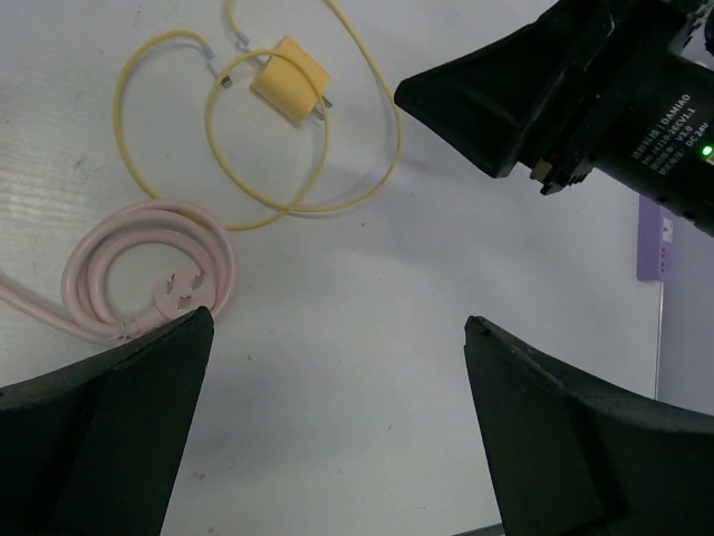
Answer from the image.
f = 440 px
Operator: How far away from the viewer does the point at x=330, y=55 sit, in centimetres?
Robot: 35.5 centimetres
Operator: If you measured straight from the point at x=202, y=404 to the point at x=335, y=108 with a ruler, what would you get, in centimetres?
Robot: 24.8 centimetres
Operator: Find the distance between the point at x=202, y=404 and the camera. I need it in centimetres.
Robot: 29.6 centimetres
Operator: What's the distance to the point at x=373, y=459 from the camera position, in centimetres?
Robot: 37.6 centimetres
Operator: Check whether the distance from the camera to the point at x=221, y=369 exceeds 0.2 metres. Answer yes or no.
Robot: Yes
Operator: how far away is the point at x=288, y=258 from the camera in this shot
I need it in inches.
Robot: 13.1 inches
